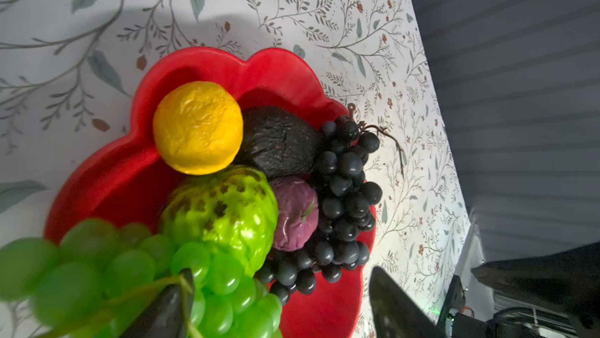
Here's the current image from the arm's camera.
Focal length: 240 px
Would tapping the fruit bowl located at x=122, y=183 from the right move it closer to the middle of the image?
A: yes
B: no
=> B: no
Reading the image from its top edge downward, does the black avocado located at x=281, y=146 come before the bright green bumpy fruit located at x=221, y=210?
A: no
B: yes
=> B: yes
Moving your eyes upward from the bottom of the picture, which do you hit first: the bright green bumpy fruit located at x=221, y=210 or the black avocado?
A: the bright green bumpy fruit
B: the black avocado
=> A: the bright green bumpy fruit
